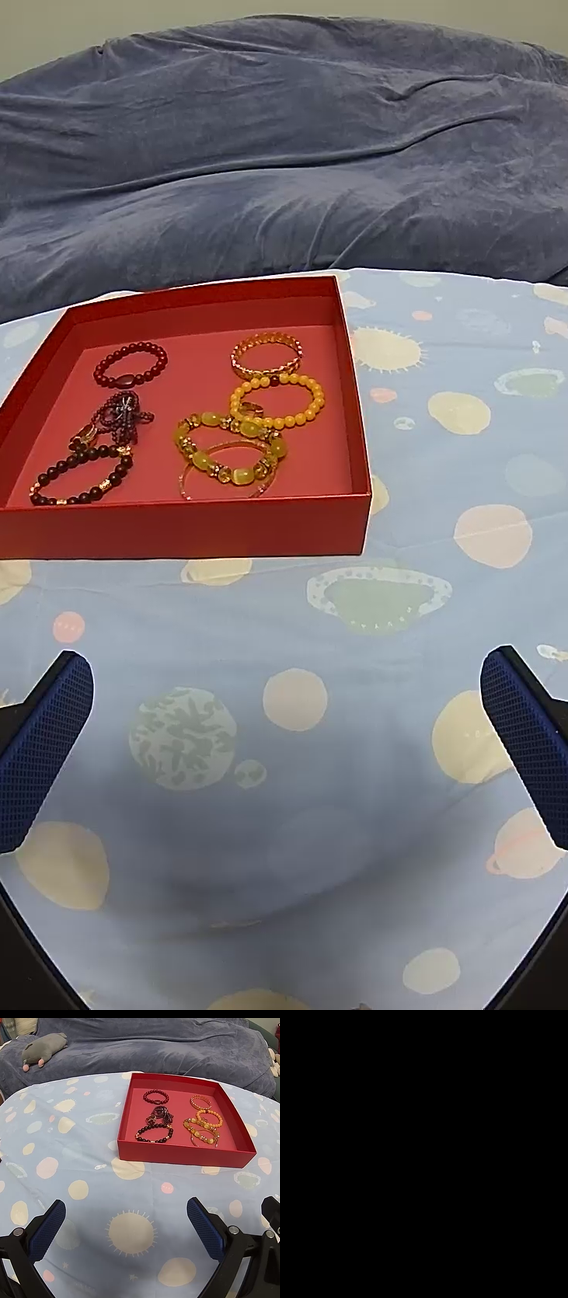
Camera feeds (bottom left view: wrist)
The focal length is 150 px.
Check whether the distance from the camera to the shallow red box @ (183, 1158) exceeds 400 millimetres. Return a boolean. False
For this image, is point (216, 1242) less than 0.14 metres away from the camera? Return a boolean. True
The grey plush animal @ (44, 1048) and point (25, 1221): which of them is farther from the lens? The grey plush animal @ (44, 1048).
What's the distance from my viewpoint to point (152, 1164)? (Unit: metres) 0.248 metres.
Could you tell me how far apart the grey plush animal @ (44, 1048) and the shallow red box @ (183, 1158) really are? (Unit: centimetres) 110.3 centimetres.
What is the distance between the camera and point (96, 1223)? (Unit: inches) 7.5 inches.
